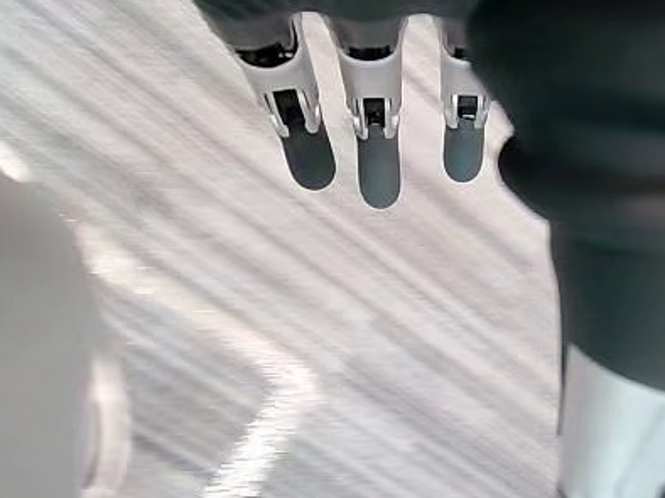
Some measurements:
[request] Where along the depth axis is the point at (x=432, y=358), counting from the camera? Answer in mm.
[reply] around 593 millimeters
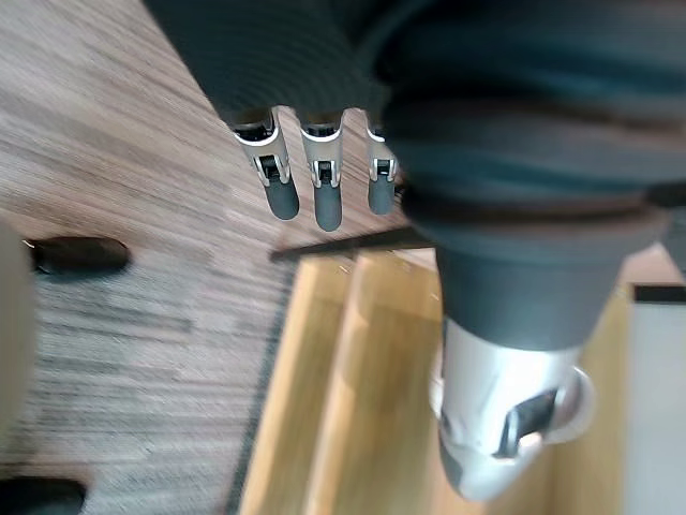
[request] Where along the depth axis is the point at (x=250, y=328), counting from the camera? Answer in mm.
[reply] around 604 millimeters
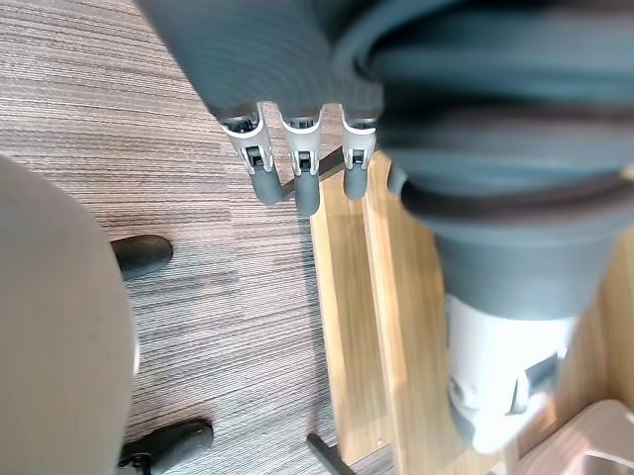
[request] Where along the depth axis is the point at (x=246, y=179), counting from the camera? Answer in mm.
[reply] around 582 millimeters
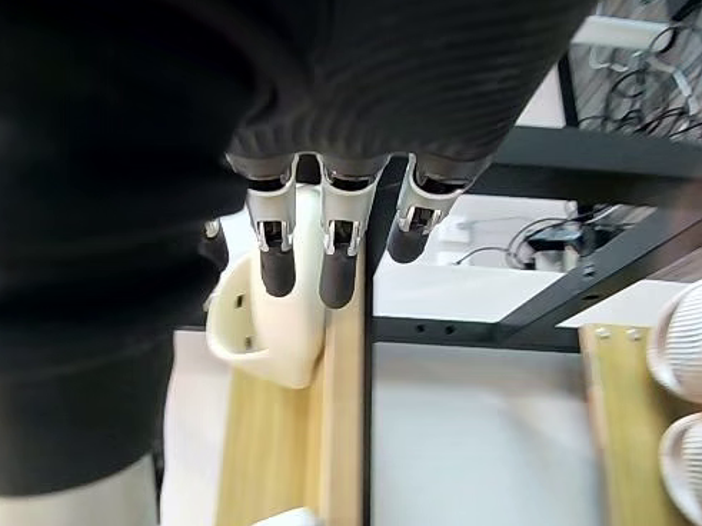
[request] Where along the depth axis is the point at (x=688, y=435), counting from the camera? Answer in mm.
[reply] around 324 millimeters
